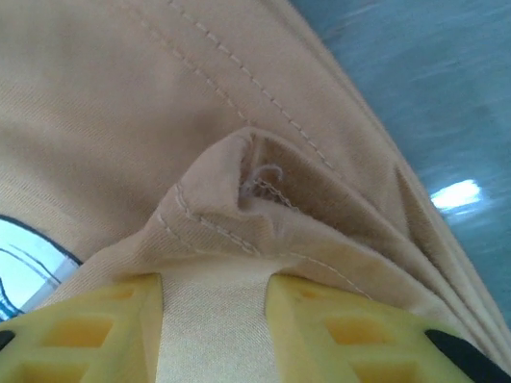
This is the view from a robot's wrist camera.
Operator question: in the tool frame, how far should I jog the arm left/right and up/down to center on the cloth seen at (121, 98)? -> left 0.020 m and up 0.048 m
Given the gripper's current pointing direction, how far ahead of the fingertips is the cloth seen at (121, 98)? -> 0.006 m
